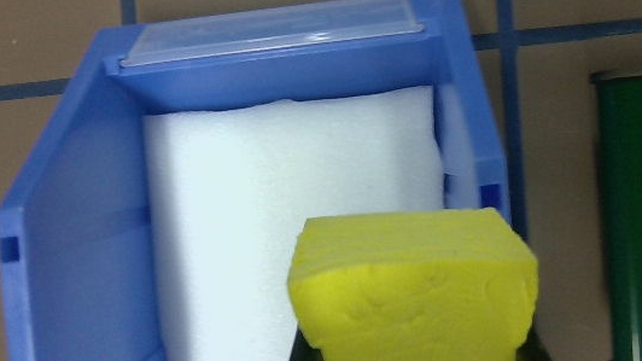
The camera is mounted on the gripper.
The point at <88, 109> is 8.8 cm above the work surface.
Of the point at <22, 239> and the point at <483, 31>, the point at <483, 31> is lower.
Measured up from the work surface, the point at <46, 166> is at 12.3 cm.
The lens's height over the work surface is 34.7 cm.
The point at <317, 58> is 6.2 cm above the work surface.
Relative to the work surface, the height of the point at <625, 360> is 5.5 cm.
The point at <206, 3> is 0.0 cm above the work surface.
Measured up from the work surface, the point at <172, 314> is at 4.0 cm.
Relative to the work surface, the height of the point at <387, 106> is 3.0 cm.
